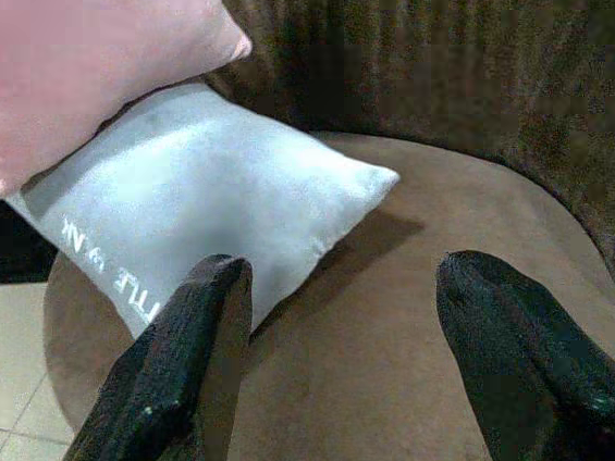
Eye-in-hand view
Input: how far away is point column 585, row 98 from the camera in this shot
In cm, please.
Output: 43.3 cm from the camera.
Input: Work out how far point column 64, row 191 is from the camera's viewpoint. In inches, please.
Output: The camera is 14.7 in from point column 64, row 191.
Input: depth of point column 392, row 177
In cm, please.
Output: It's about 38.5 cm away.
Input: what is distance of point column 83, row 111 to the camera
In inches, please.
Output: Roughly 13.9 in.
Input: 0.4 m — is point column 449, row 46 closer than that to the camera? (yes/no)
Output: no
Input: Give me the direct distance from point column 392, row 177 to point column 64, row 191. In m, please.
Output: 0.278 m or so.
